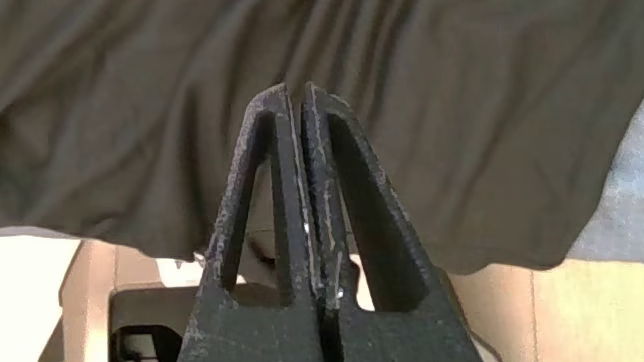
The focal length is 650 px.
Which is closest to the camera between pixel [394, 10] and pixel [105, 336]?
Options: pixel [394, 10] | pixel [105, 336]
pixel [394, 10]
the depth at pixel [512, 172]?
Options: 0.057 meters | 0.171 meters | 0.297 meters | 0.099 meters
0.297 meters
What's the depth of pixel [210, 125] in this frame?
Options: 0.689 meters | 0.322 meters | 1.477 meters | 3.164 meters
0.322 meters
